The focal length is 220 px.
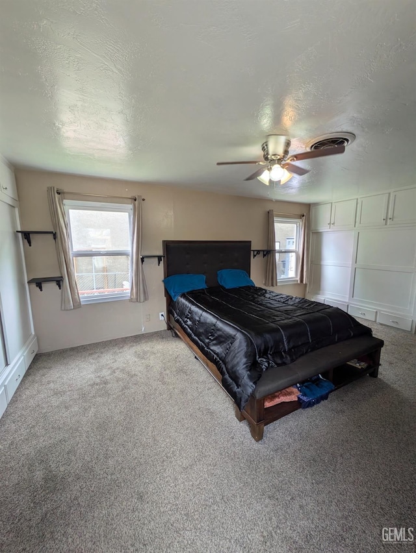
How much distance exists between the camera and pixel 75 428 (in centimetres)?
174

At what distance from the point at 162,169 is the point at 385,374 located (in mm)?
3505

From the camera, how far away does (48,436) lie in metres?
1.66

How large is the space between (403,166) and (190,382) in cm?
353

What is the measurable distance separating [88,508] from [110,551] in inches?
10.3

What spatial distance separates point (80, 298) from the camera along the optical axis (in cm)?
308

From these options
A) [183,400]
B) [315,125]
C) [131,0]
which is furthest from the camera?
[183,400]

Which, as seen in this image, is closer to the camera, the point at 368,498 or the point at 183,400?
the point at 368,498

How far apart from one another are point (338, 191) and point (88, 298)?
444 centimetres

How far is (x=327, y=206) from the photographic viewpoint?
4.68 m

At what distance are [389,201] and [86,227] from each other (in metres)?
4.88

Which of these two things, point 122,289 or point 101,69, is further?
point 122,289

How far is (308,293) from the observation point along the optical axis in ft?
17.2

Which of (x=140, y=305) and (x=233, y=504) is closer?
(x=233, y=504)

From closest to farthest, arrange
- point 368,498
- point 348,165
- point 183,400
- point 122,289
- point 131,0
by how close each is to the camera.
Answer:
point 131,0 → point 368,498 → point 183,400 → point 348,165 → point 122,289

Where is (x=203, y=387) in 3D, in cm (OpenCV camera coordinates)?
(-5, 114, 224)

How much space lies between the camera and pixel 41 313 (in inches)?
114

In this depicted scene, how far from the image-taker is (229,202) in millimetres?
4094

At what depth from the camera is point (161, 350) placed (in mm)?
3014

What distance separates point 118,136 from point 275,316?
2.25 metres

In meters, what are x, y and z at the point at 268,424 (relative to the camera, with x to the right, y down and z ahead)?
(0.49, 1.21, 1.76)

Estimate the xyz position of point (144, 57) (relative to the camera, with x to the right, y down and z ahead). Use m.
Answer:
(-0.32, -1.10, 1.08)

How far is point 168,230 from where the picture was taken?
11.8 ft
